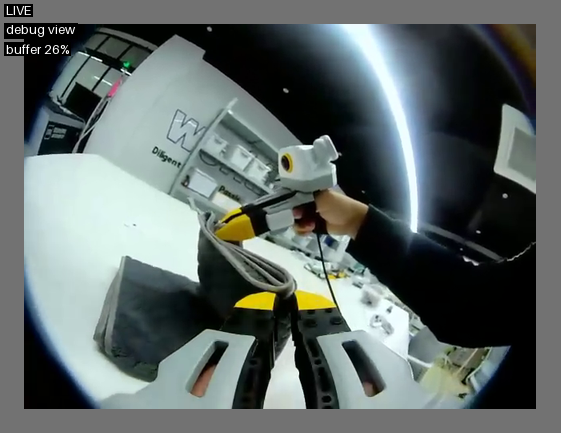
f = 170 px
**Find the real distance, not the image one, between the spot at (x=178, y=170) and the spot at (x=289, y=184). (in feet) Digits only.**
8.4

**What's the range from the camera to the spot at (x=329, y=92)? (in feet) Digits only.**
6.1

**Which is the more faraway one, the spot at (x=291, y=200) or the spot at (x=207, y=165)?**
spot at (x=207, y=165)

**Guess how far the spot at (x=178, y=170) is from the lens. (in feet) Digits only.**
7.1

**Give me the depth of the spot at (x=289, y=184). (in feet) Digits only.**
0.9

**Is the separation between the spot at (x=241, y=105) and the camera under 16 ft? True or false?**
true

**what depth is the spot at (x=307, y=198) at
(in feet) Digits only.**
0.8

